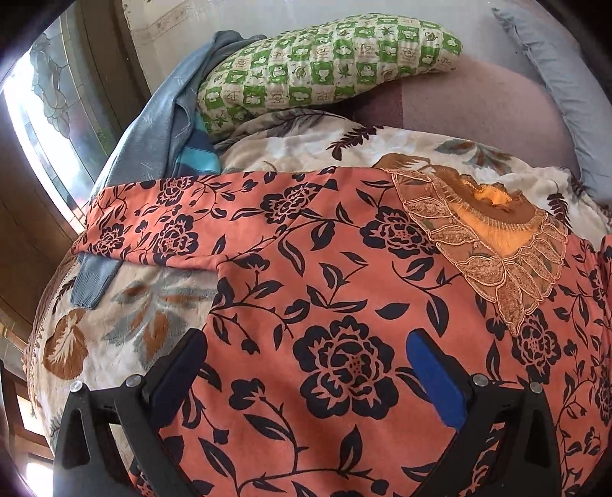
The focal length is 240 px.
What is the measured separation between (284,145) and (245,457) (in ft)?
1.281

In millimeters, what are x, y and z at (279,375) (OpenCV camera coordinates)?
(-17, 76, 145)

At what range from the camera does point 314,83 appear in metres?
0.300

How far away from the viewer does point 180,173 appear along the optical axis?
326 millimetres

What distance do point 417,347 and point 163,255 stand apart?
0.250 meters

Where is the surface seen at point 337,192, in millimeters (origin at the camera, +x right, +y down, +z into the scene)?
(33, -72, 233)

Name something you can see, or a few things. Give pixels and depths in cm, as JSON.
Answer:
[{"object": "blue garment", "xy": [153, 126], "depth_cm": 30.0}, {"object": "green checked pillow", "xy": [325, 65], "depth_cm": 27.6}, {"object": "leaf-print blanket", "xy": [126, 333], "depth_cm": 18.1}]

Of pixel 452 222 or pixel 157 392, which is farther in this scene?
pixel 452 222

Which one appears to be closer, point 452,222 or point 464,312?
point 464,312

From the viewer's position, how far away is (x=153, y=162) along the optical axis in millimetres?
318

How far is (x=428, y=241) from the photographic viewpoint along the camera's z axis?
0.196 m

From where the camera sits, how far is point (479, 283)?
6.40 inches

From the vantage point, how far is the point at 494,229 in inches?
7.66

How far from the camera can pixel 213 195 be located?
0.276m

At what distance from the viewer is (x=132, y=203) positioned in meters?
0.300

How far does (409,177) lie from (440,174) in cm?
6.2

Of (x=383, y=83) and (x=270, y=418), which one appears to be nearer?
(x=270, y=418)

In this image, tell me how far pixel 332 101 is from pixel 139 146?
0.358 meters
